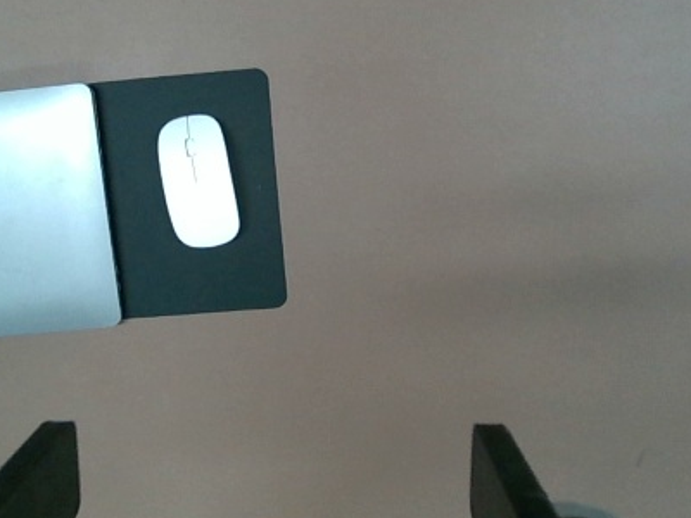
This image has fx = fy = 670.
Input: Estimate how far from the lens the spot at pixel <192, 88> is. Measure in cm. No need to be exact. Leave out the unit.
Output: 56
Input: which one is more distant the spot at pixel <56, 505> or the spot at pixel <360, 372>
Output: spot at pixel <360, 372>
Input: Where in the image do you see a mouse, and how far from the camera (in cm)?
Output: <201, 180>, 56 centimetres
